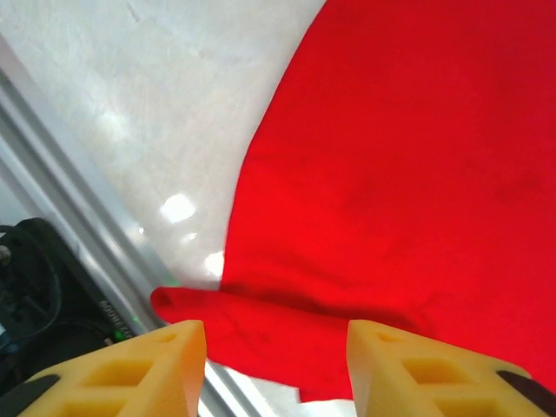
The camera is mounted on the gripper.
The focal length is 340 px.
**Question:** Pixel (479,44) closer than 4 inches to the lens?
[1] No [2] Yes
**Answer:** 1

**Question:** Camera distance of pixel (400,387)?
[1] 1.2 inches [2] 2.4 inches [3] 4.6 inches [4] 0.6 inches
**Answer:** 2

**Question:** Could you work out the distance between pixel (436,150) and pixel (420,57)?
[1] 1.2 inches [2] 6.8 inches [3] 3.8 inches [4] 2.1 inches
**Answer:** 4

**Question:** Distance, pixel (479,44) to pixel (215,25)?
[1] 4.2 inches [2] 5.9 inches [3] 8.4 inches [4] 12.0 inches
**Answer:** 2

**Question:** camera to pixel (436,150) distance pls
[1] 7.9 inches [2] 15.1 inches
**Answer:** 1

